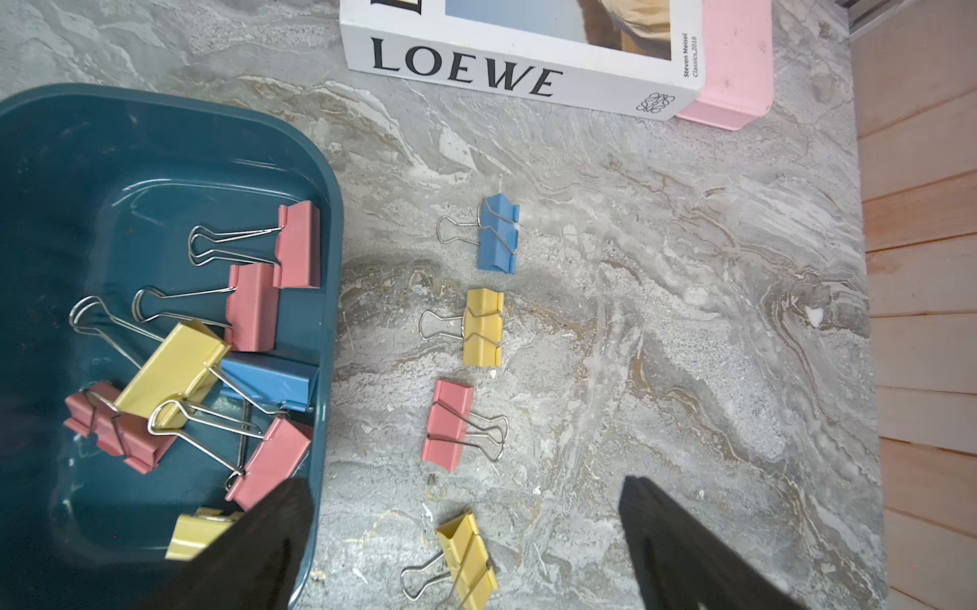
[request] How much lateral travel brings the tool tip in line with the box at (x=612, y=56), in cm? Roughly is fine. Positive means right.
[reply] 10
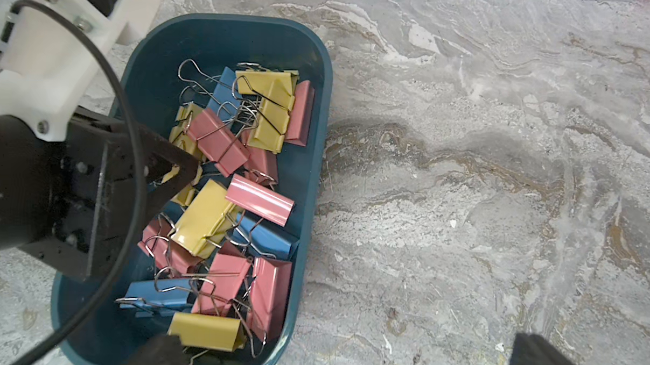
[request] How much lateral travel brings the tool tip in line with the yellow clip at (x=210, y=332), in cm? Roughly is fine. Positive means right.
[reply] -10
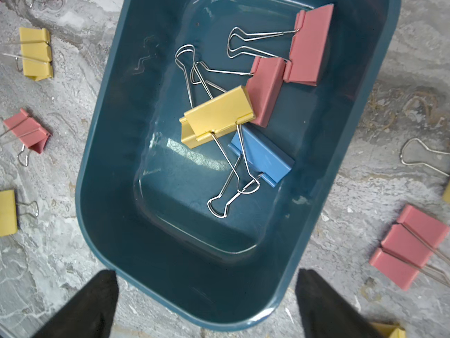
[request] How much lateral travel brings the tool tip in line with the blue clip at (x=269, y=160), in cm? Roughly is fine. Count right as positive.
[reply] 5
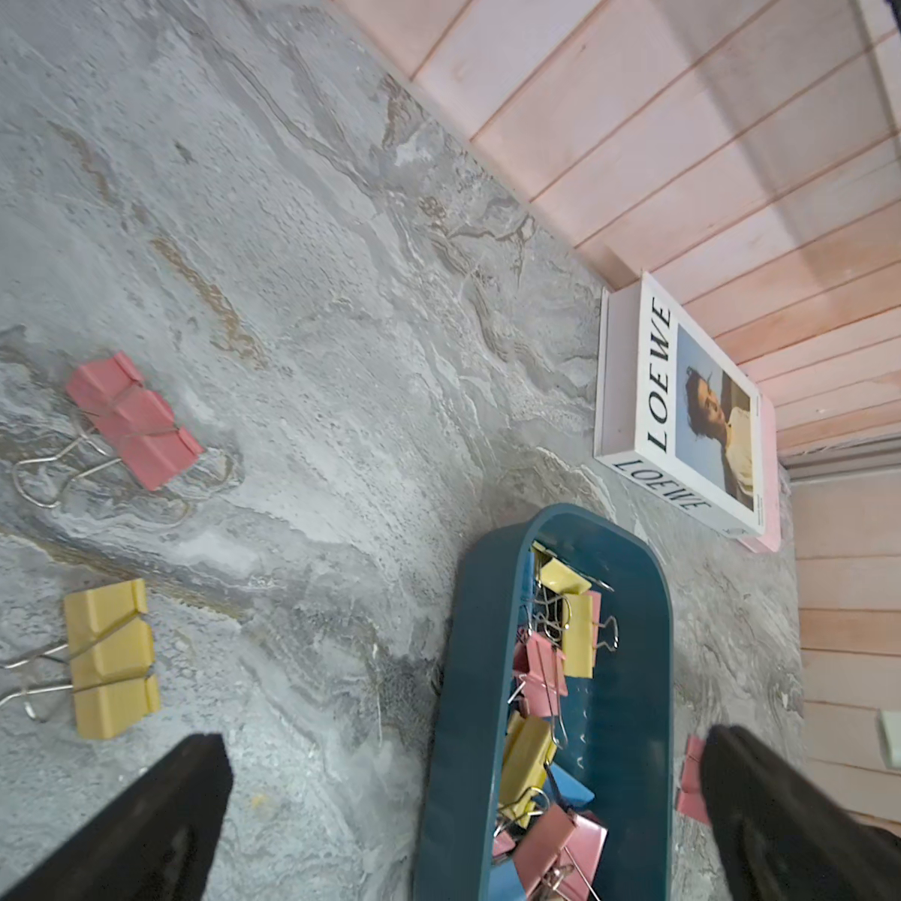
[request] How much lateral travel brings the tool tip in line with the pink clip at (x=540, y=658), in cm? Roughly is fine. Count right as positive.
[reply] 5
